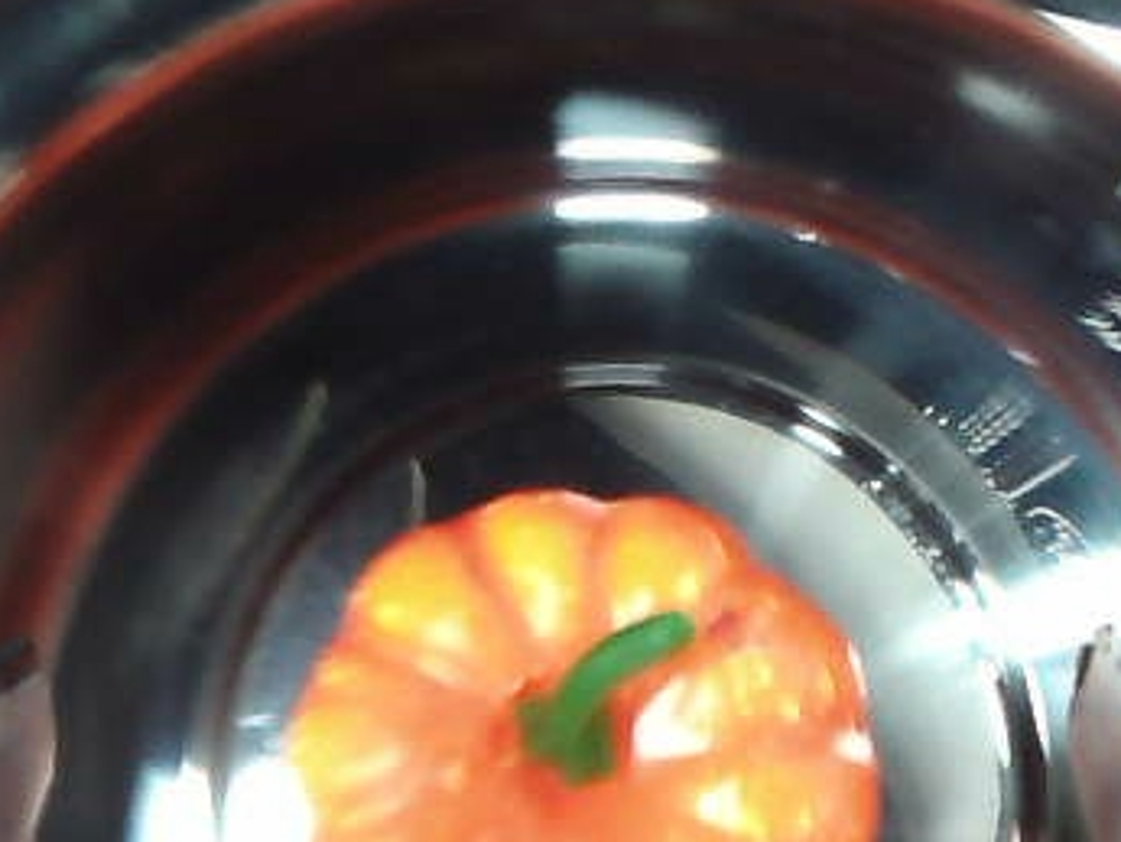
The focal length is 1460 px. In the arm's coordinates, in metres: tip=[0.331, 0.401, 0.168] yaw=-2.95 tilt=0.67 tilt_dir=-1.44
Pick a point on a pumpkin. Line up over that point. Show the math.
Pumpkin: at (583, 788)
Going straight down, the gripper lands at: (551, 705)
Gap right in the picture ≈ 0.005 m
Gap up in the picture ≈ -0.008 m
Picture right, in the arm's axes = (cos(yaw), sin(yaw)) = (cos(-2.95), sin(-2.95)) = (-0.982, -0.190)
Picture up, in the arm's axes = (-sin(yaw), cos(yaw)) = (0.190, -0.982)
Move = gap right × picture right + gap up × picture up = 0.005 × (-0.982, -0.190) + (-0.008) × (0.190, -0.982) = (-0.006, 0.007) m
Goal = tip + move = (0.331, 0.401) + (-0.006, 0.007) = (0.325, 0.408) m
Length of the move = √((-0.006)² + 0.007²) = 0.009 m
Lined up before moving (within 0.02 m)? 0.009 < 0.02, so yes
